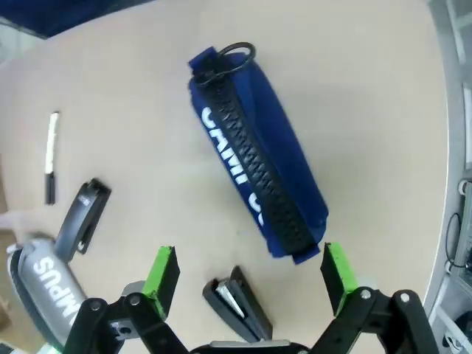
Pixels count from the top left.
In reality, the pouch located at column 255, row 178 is 0.084m wide.
